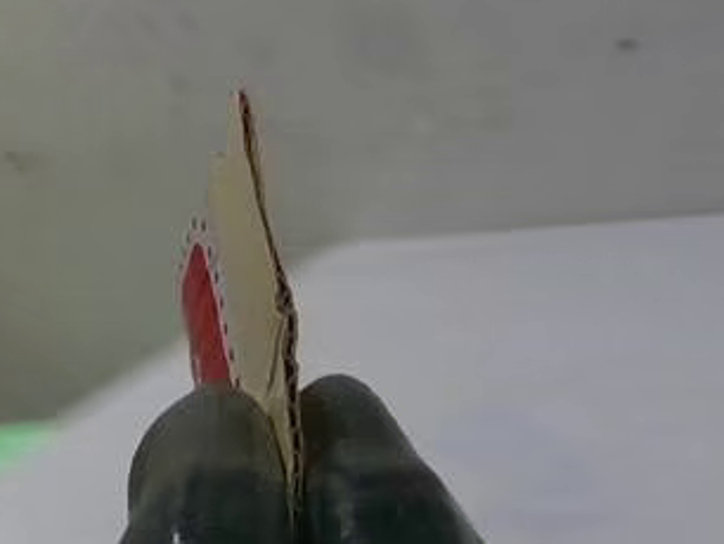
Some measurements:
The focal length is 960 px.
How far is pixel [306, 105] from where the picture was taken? About 86.5 centimeters from the camera.
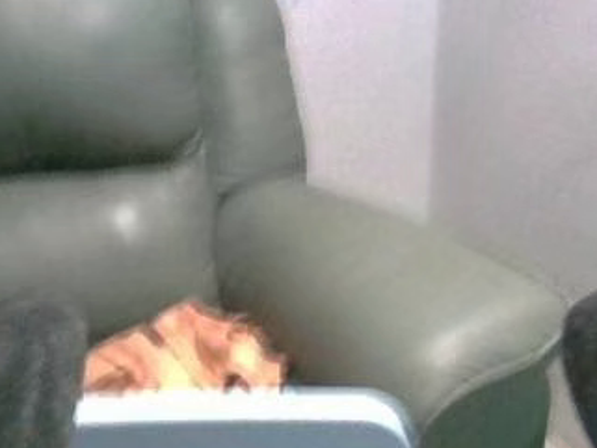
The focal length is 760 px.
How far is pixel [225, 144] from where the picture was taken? About 114.6 centimeters from the camera.
